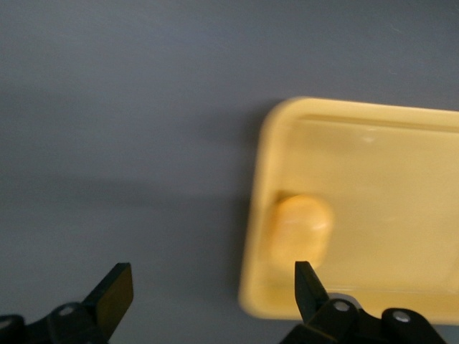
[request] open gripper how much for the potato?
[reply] 6.3cm.
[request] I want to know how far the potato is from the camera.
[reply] 27.8cm.
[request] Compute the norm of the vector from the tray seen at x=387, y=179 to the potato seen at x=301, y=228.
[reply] 12.2cm.
